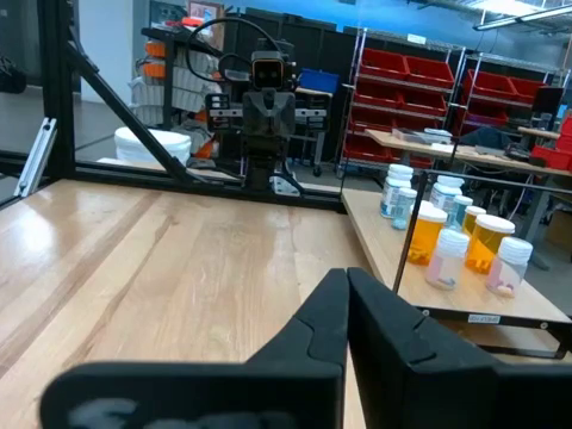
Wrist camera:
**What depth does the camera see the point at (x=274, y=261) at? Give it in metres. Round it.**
Around 0.53 metres.

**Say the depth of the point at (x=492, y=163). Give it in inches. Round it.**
Roughly 103 inches.

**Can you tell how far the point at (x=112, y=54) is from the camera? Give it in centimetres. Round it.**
I'd estimate 448 centimetres.

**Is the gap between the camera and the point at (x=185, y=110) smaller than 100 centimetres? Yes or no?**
no

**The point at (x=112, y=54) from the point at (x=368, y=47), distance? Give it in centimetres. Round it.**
293 centimetres

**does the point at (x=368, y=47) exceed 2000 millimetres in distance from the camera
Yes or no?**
yes

